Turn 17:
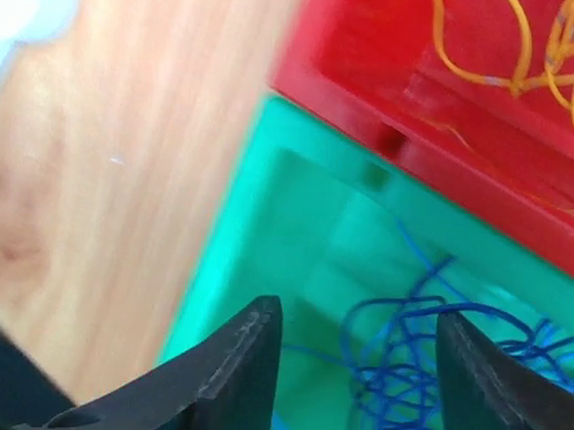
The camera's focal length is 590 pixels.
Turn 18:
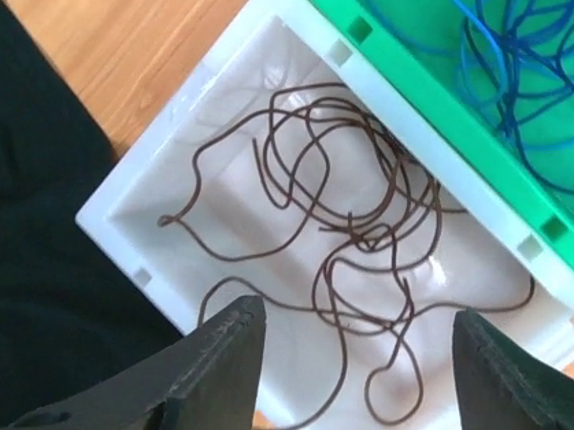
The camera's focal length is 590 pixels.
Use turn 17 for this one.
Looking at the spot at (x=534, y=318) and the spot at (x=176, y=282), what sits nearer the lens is the spot at (x=534, y=318).
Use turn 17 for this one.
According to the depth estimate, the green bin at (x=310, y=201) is 18.9 cm from the camera.
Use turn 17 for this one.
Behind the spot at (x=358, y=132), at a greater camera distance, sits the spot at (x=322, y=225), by 7.7 cm.
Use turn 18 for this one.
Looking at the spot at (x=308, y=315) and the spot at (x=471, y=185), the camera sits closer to the spot at (x=471, y=185).
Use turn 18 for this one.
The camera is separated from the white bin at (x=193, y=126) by 22.7 cm.
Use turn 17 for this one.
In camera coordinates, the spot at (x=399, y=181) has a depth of 13.6 cm.
